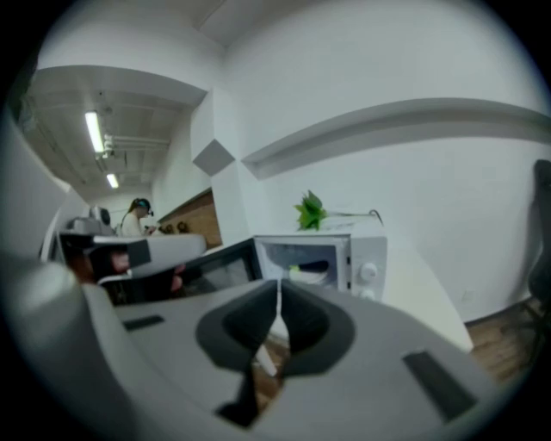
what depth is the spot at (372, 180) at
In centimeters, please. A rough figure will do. That's 57 cm.
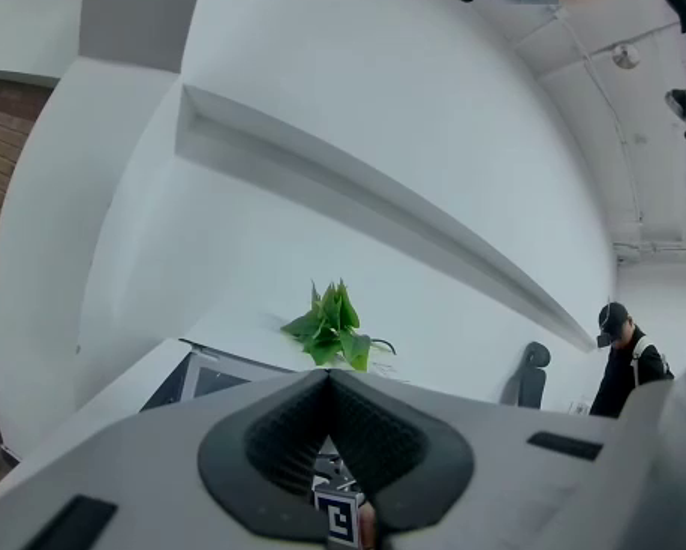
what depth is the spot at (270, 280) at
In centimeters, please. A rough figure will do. That's 67 cm.
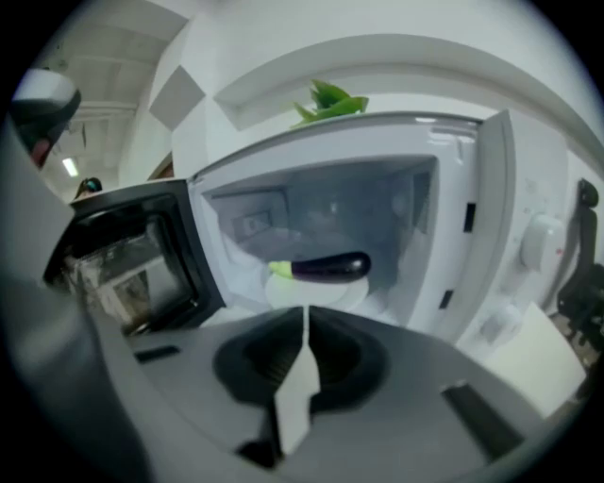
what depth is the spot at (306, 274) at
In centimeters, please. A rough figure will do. That's 21 cm.
